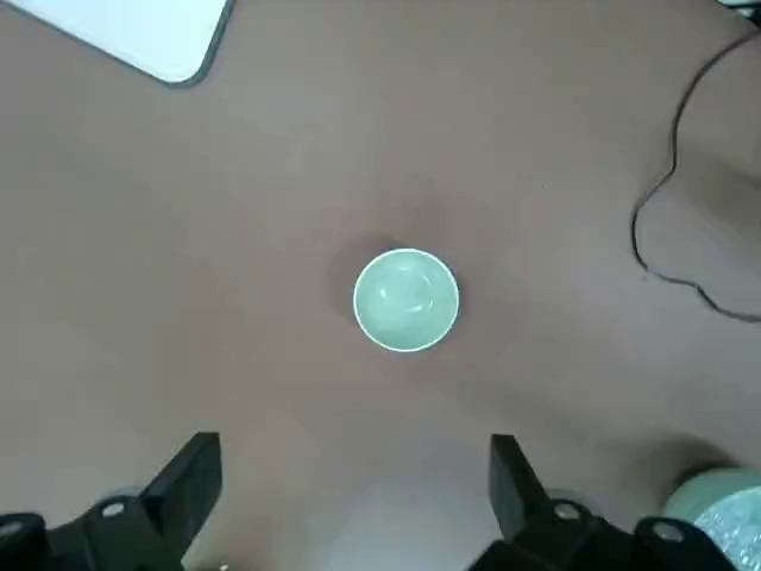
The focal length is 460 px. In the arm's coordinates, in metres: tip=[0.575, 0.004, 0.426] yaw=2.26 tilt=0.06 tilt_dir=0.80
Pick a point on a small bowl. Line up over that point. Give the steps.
Small bowl: pixel (407, 300)
Where the gripper would land: (379, 273)
Offset right in the image ≈ 0.033 m
Offset up in the image ≈ -0.035 m
Image right, in the arm's axes = (cos(yaw), sin(yaw)) = (cos(2.26), sin(2.26)) = (-0.636, 0.772)
Image up, in the arm's axes = (-sin(yaw), cos(yaw)) = (-0.772, -0.636)
Move = offset right · image right + offset up · image up = 0.033 · (-0.636, 0.772) + (-0.035) · (-0.772, -0.636) = (0.006, 0.048) m
Goal = tip + move = (0.575, 0.004) + (0.006, 0.048) = (0.581, 0.052) m
Length of the move = √(0.006² + 0.048²) = 0.048 m
Lined up to begin with (within 0.02 m)? 0.048 ≥ 0.02, so no
